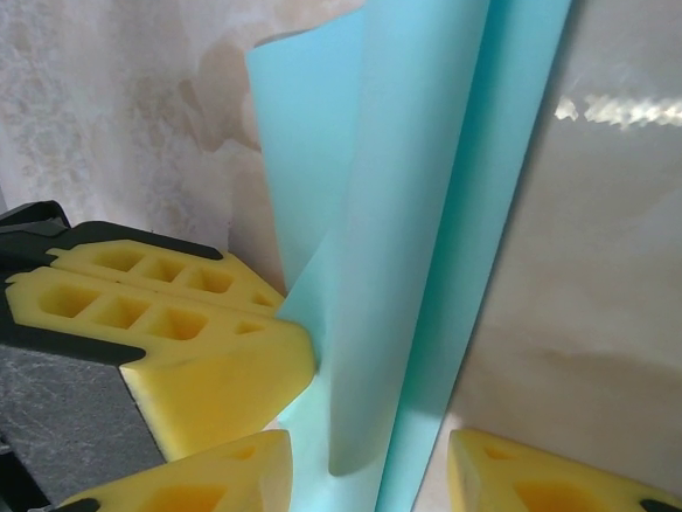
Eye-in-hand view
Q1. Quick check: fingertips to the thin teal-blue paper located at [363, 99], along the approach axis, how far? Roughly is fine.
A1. 2 centimeters.

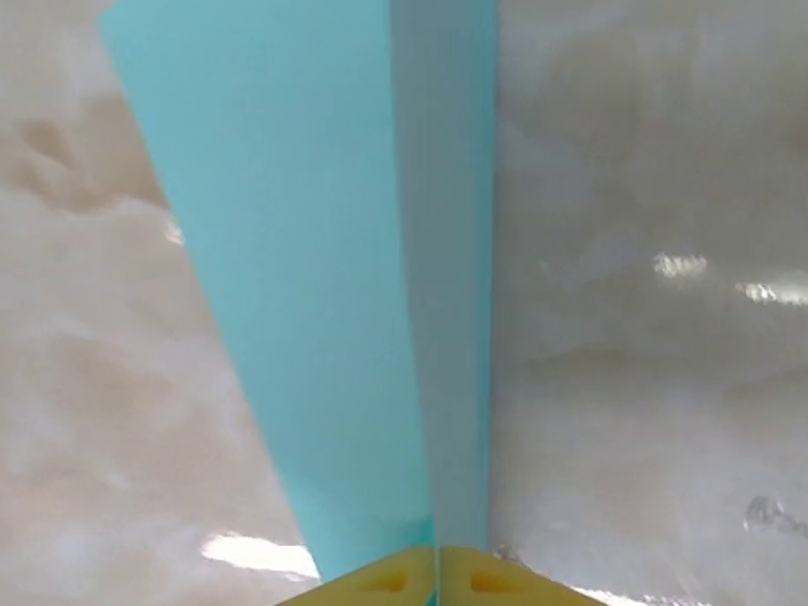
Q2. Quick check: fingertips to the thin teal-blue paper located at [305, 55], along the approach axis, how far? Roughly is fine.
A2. 9 centimeters.

